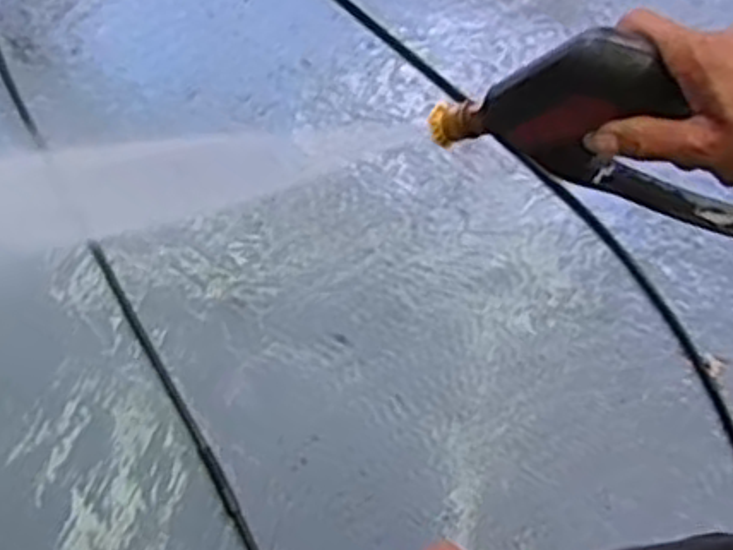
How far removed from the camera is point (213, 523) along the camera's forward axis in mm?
1426

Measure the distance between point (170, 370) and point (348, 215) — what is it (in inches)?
15.23

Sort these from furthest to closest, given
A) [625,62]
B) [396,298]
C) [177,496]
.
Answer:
1. [396,298]
2. [177,496]
3. [625,62]

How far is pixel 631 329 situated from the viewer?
1.595 metres

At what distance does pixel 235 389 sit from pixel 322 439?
153 millimetres

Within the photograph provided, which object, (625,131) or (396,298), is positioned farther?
(396,298)

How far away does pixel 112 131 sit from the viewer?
5.424 feet

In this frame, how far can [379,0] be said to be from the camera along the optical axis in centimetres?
180.1

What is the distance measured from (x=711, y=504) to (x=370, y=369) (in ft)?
1.757

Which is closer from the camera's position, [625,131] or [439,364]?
[625,131]

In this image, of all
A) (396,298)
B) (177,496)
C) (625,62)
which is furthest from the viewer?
(396,298)

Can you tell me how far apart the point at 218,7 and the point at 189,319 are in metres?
0.592

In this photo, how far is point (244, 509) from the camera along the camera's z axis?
143.9 cm

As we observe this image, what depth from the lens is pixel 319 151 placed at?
168.2cm

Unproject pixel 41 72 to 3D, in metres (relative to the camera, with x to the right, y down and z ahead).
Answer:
(-0.556, -0.346, 1.691)

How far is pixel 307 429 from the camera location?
1.494m

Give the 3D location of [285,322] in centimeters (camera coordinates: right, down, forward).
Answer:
(-12.7, 7.5, 155.0)

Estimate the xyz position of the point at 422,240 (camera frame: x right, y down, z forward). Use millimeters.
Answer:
(89, -54, 1638)

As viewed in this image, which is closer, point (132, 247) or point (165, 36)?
point (132, 247)

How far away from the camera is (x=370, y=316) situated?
1.572m

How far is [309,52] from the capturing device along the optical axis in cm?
175.7

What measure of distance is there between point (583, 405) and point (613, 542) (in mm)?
211

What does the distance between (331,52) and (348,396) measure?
62.4cm
